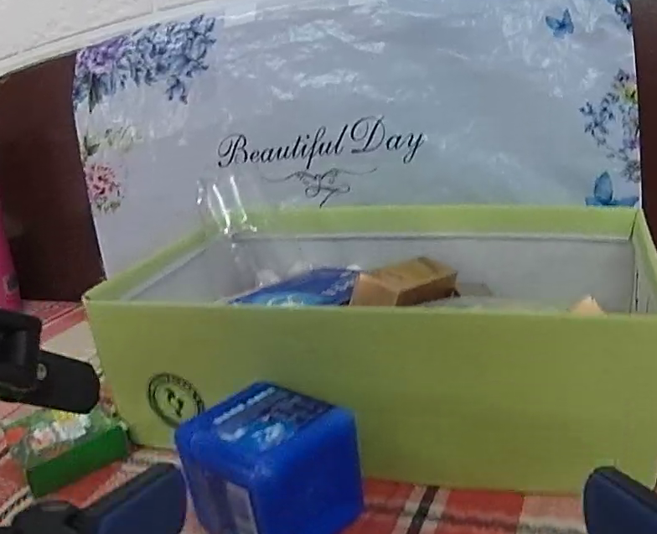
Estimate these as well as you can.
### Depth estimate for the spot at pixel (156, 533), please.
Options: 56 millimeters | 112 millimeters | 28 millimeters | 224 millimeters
112 millimeters

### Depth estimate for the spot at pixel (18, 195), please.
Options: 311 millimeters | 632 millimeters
632 millimeters

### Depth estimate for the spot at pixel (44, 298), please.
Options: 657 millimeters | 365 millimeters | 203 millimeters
657 millimeters

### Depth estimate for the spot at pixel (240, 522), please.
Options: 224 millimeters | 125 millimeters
224 millimeters

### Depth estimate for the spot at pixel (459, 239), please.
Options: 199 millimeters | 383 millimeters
383 millimeters

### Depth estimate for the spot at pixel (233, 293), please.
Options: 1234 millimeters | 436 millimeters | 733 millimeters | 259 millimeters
436 millimeters

